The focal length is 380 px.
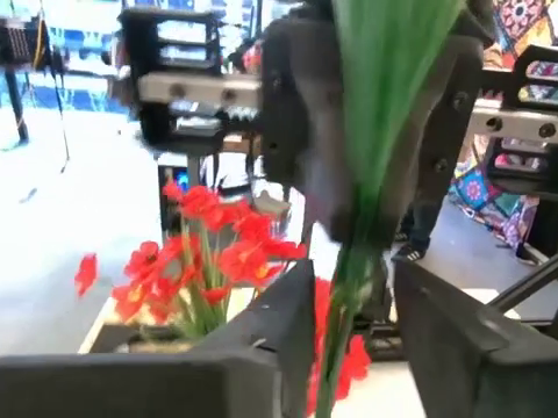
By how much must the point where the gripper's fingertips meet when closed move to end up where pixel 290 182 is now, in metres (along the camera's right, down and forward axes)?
(-0.017, -0.030, 0.042)

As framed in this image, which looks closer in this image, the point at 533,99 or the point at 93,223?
the point at 533,99

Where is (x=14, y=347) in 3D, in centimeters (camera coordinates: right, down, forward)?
(-109.8, 58.2, 168.6)

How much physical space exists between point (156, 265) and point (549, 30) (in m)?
3.031

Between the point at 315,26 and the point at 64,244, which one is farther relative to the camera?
the point at 64,244

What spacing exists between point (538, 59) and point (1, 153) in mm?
4495

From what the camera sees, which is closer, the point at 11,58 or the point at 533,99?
the point at 533,99

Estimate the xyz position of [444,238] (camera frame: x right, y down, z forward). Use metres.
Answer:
(1.277, 0.228, 2.776)

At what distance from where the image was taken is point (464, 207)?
3.251 m

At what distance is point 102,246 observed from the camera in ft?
8.040

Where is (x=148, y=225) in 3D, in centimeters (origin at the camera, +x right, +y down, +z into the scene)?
(-90.0, 11.8, 273.4)

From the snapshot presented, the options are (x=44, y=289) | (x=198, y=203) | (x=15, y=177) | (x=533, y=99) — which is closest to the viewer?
(x=533, y=99)

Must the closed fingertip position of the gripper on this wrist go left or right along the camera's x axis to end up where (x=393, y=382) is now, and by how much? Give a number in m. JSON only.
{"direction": "right", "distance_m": 0.148}

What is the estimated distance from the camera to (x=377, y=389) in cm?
52.7

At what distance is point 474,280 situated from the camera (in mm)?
2273

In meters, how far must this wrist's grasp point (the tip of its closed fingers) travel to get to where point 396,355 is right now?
0.535

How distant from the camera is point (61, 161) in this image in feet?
12.128

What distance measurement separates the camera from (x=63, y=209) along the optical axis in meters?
2.880

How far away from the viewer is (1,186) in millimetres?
3139

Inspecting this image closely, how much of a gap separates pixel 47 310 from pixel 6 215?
1.193 m

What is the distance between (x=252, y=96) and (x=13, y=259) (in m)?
2.607

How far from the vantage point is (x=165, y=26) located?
14.5 centimetres

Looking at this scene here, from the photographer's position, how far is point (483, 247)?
2.674 metres

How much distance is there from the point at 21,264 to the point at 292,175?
8.393ft

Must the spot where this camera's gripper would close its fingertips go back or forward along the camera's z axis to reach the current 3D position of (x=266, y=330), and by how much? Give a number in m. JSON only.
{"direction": "back", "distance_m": 0.042}

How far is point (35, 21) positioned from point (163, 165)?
197.4 centimetres

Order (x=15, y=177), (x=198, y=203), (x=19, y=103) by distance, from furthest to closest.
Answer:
1. (x=19, y=103)
2. (x=15, y=177)
3. (x=198, y=203)
